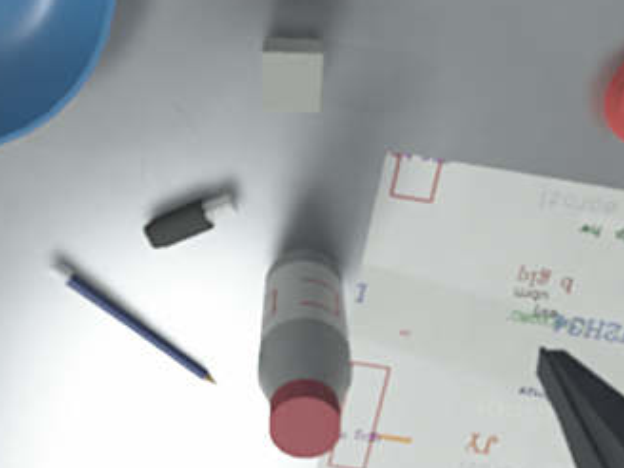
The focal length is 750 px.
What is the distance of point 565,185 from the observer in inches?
15.66

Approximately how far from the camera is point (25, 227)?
404 mm

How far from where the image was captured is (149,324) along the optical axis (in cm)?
42.8

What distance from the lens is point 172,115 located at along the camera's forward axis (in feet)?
1.25

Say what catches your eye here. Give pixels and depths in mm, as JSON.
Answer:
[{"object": "plug", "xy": [189, 221], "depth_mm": 391}, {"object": "block", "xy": [292, 75], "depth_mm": 336}, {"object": "pencil", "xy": [130, 322], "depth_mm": 419}, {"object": "bottle", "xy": [303, 352], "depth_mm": 324}]

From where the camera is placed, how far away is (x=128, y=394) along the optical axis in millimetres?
447

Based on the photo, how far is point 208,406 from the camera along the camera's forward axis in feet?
1.48

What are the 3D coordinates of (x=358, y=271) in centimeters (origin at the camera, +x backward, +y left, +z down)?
(-41.7, -2.6, 2.0)

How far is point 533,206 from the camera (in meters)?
0.40

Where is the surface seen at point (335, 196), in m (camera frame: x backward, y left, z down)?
(-0.399, -0.013, -0.020)

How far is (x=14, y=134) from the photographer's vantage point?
33.7cm
